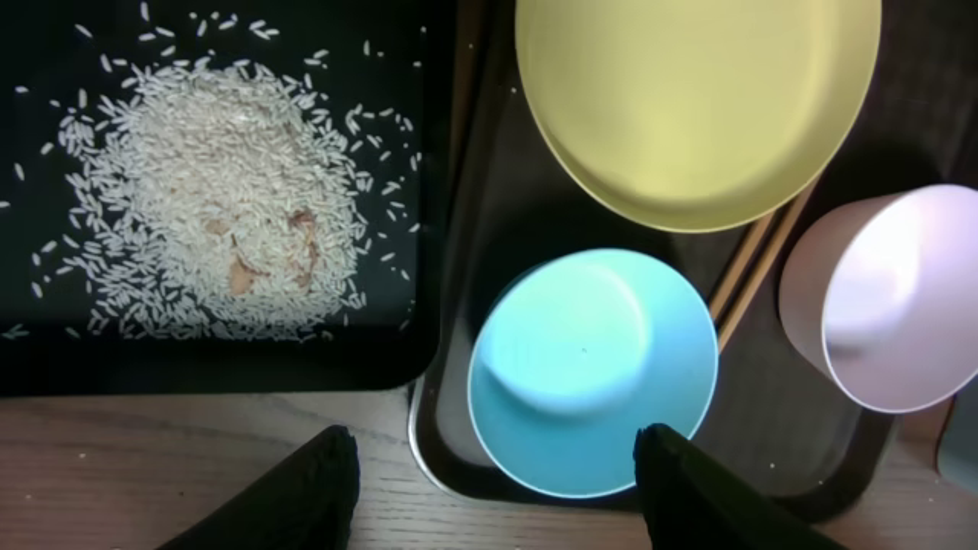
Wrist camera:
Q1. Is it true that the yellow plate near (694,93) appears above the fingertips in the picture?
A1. yes

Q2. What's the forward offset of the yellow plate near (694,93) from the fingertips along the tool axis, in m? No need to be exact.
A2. roughly 0.20 metres

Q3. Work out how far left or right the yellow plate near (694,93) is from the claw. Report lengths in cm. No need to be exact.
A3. right by 10 centimetres

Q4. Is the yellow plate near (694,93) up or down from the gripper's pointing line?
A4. up

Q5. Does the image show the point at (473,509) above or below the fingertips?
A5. below

